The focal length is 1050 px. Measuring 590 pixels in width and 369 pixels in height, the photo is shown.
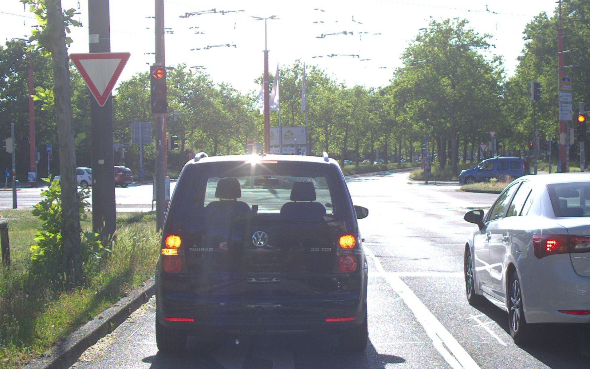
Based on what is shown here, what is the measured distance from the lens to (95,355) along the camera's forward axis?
8.50 metres

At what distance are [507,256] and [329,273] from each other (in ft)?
8.04

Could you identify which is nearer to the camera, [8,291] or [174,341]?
[174,341]

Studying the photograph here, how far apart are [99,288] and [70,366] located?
4349mm

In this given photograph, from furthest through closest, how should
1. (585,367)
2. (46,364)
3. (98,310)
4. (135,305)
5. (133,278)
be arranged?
1. (133,278)
2. (135,305)
3. (98,310)
4. (585,367)
5. (46,364)

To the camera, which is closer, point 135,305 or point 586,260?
point 586,260

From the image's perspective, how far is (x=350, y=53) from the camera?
36708 mm

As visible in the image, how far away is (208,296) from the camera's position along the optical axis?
314 inches

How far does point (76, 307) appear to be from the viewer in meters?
9.92

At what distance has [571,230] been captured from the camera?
8.34m

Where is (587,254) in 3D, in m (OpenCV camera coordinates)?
(2.28, 0.57, 8.16)

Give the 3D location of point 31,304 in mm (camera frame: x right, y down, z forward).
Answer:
(-2380, 1118, 9576)

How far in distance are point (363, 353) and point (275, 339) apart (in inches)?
33.7

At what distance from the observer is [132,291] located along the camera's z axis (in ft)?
37.4

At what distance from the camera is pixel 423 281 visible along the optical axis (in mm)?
14180

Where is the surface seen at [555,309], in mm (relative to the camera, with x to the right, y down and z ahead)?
(2068, 1006, 8291)

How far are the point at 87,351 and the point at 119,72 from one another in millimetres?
6876

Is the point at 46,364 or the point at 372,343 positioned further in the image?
the point at 372,343

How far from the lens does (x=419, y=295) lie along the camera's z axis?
41.6 feet

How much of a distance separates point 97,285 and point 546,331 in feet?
18.3

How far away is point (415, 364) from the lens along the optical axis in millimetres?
8154

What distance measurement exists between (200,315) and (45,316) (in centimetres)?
204

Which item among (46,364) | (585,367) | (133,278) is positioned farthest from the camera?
(133,278)
